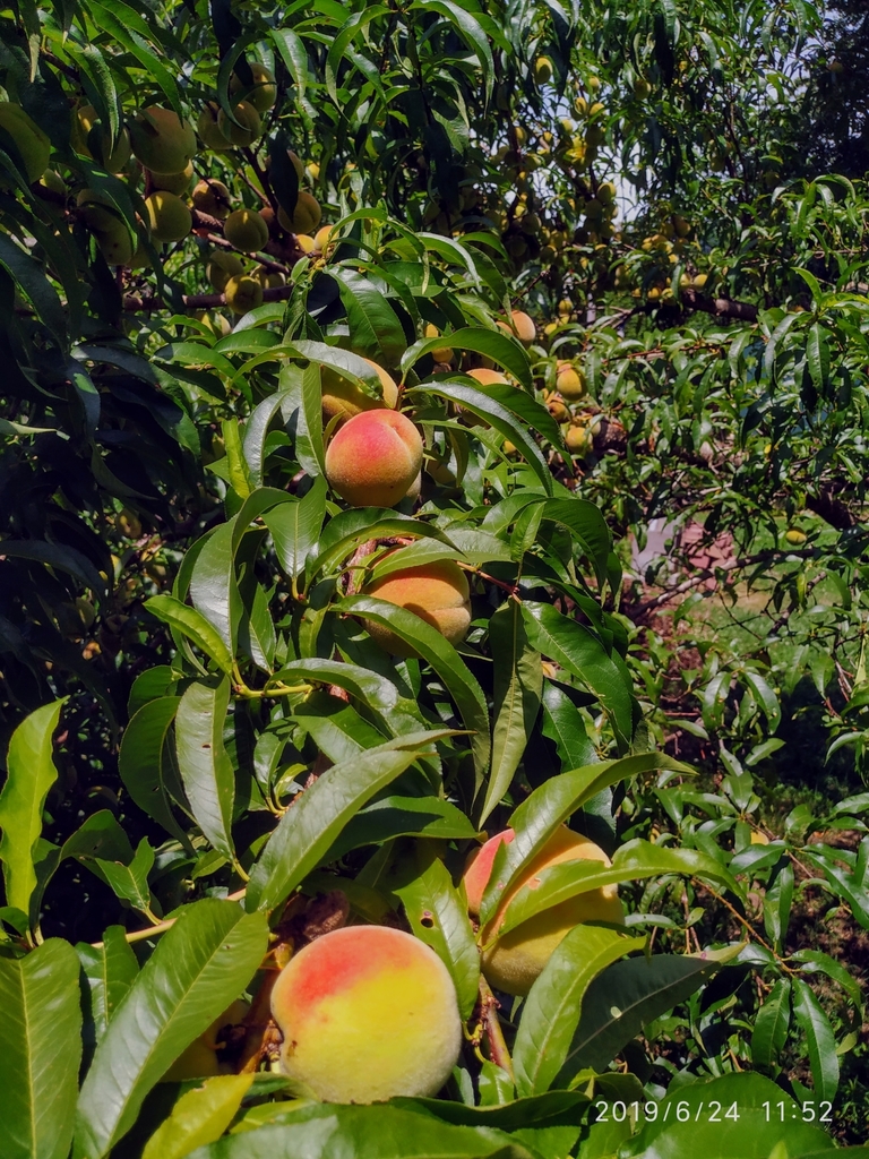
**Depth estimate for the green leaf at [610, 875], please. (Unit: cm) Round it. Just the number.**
41

